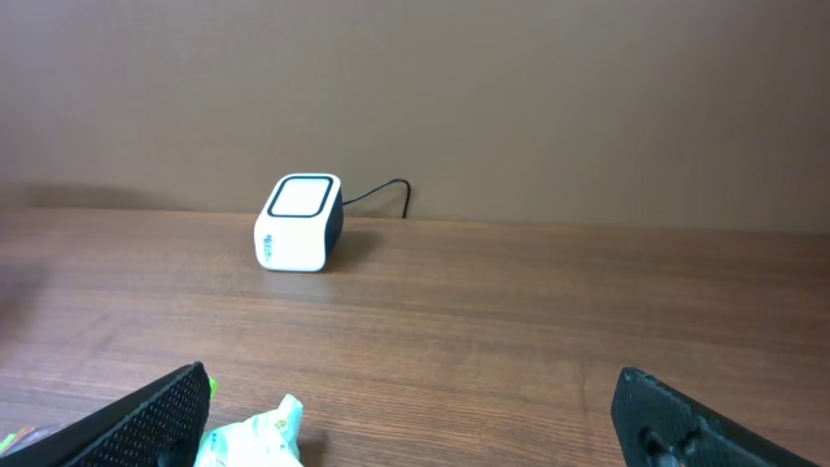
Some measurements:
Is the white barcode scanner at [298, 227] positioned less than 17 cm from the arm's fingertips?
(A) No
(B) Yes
A
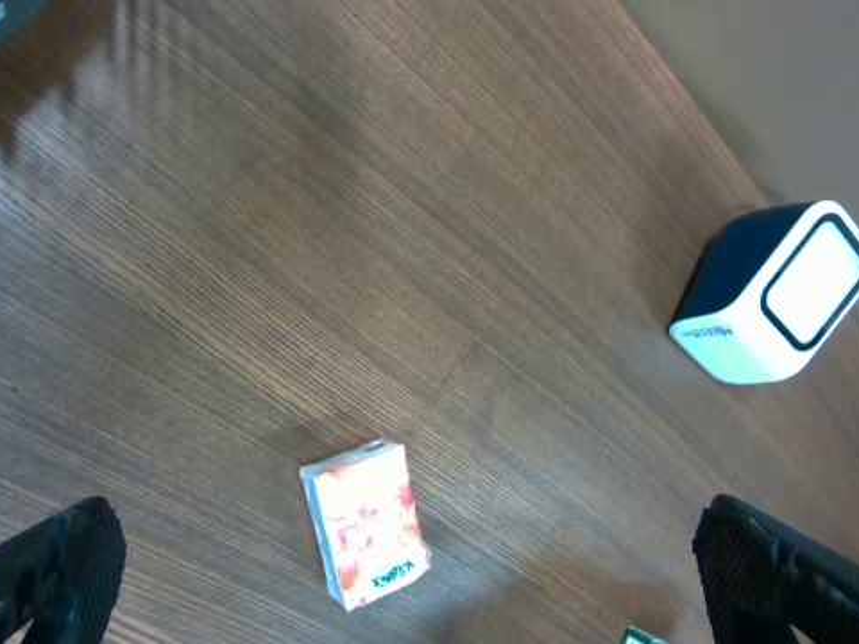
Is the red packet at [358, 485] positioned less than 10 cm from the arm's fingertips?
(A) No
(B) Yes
A
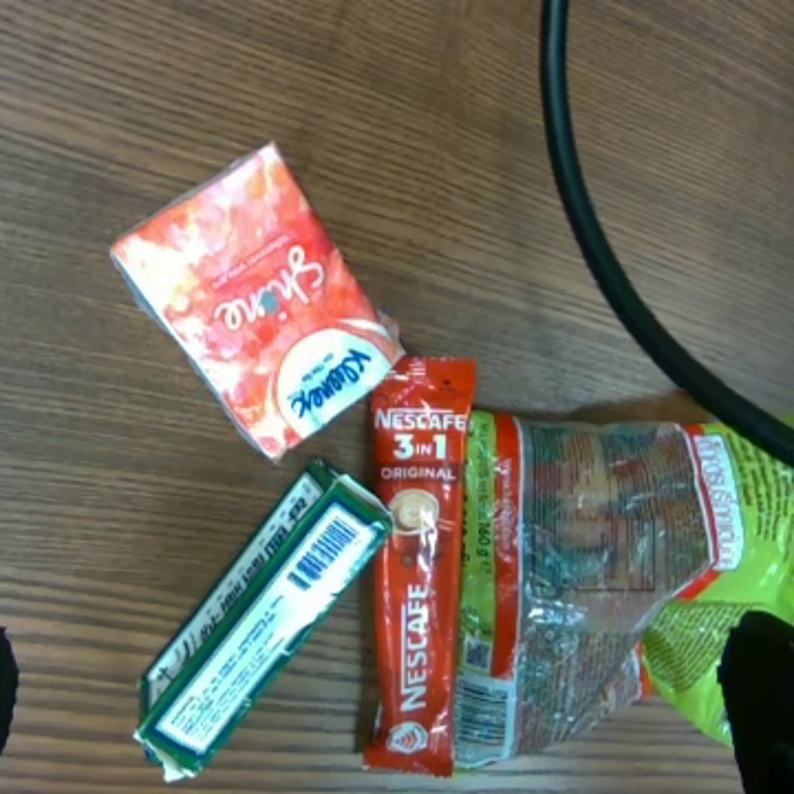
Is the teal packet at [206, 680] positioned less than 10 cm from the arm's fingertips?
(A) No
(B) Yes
A
